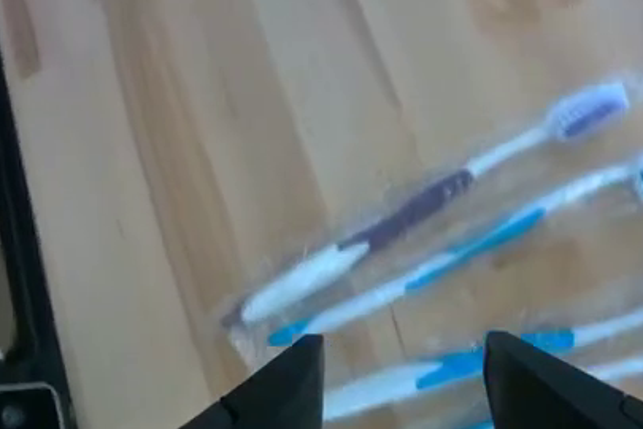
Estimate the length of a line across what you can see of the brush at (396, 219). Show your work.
Real size ≈ 18.0 cm
Opposite edges: (228, 316), (626, 89)
Apparent size = √((626 - 228)² + (316 - 89)²) = 458 px
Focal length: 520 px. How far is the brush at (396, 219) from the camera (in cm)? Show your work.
Depth = focal length · real size / apparent size = 520 · 18.0 / 458 = 20.4 cm
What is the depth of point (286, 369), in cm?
8.6
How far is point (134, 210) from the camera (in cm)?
23.7
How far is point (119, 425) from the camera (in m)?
0.221
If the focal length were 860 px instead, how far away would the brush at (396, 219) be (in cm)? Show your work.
Depth = focal length · real size / apparent size = 860 · 18.0 / 458 = 33.8 cm
